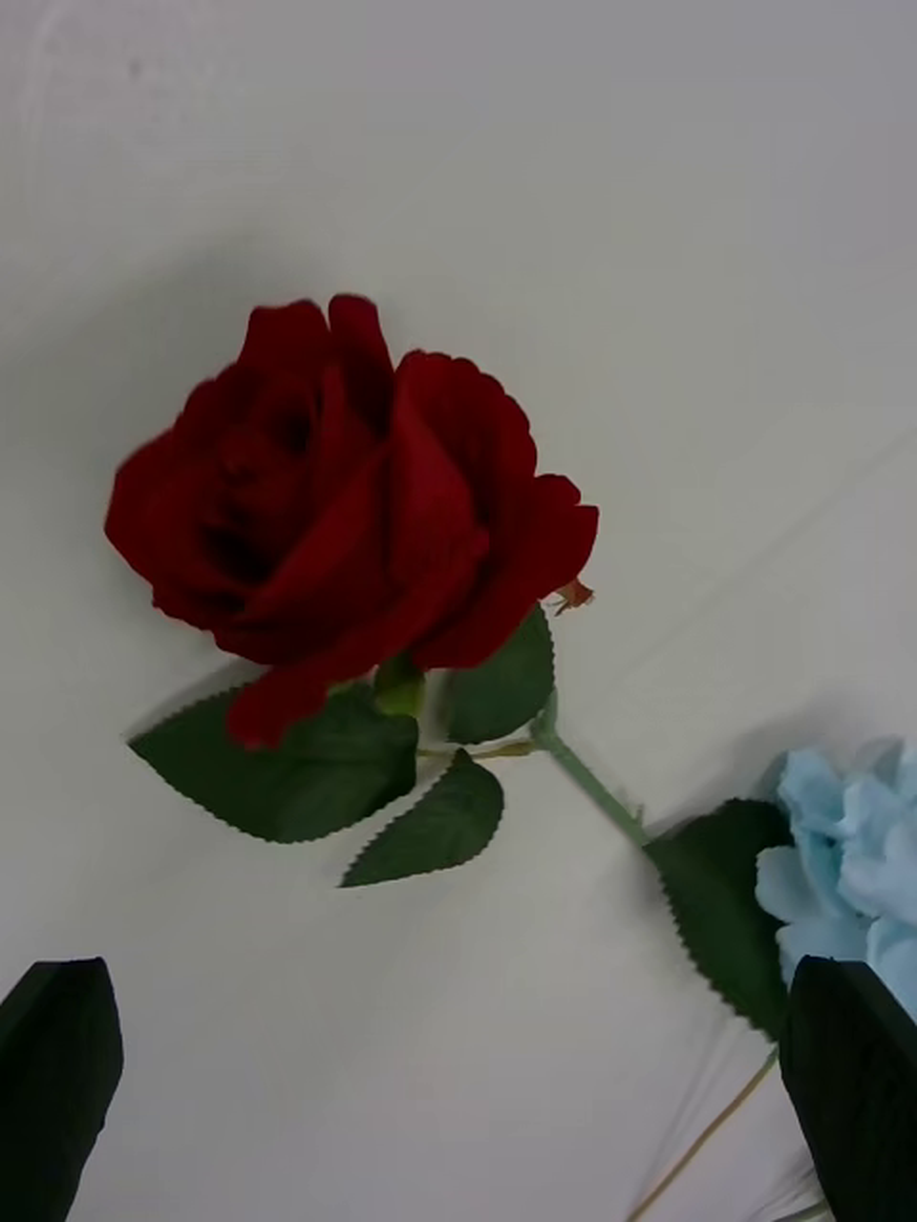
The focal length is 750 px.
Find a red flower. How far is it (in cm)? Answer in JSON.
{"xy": [314, 506], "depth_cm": 13.0}
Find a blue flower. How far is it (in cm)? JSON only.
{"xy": [851, 871], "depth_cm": 25.7}
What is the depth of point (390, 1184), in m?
0.301
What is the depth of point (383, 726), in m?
0.195
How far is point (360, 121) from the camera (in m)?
0.165
